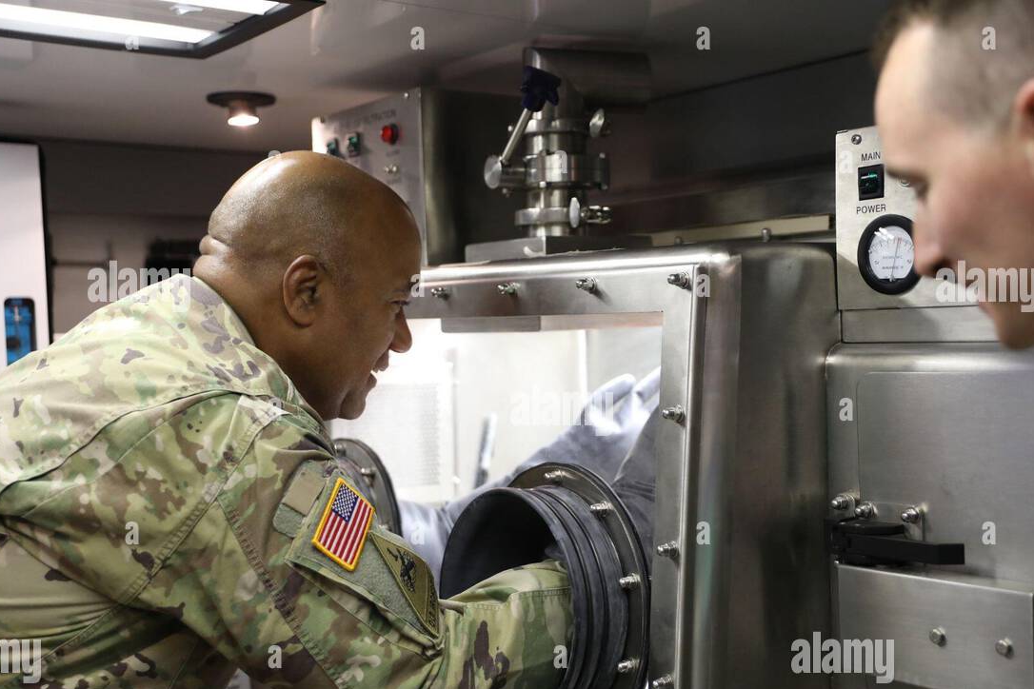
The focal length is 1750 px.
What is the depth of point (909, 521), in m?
1.602
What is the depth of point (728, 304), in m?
1.599
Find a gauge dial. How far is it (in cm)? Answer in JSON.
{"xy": [888, 254], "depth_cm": 161.4}
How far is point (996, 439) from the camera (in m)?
1.533
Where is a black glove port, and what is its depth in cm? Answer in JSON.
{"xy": [594, 587], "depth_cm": 168.0}
